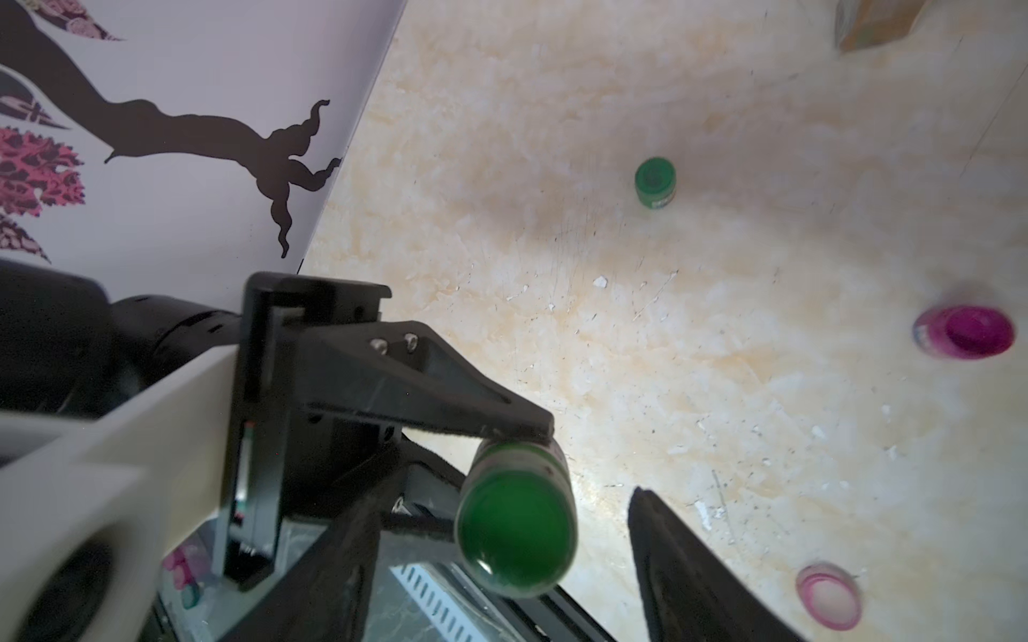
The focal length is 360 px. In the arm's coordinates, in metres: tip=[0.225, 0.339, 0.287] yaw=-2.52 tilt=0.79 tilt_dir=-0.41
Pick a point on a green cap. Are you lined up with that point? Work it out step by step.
Green cap: at (655, 175)
Going straight down, the gripper lands at: (503, 514)
Gap right in the picture ≈ 0.031 m
Gap up in the picture ≈ 0.200 m
Picture right, in the arm's axes = (cos(yaw), sin(yaw)) = (cos(-2.52), sin(-2.52)) = (-0.813, -0.582)
Picture up, in the arm's axes = (-sin(yaw), cos(yaw)) = (0.582, -0.813)
Move = gap right × picture right + gap up × picture up = 0.031 × (-0.813, -0.582) + 0.200 × (0.582, -0.813) = (0.091, -0.181) m
Target = tip + move = (0.225, 0.339) + (0.091, -0.181) = (0.316, 0.158) m
Length of the move = √(0.091² + (-0.181)²) = 0.203 m
Lined up (within 0.02 m)? 0.203 ≥ 0.02, so no
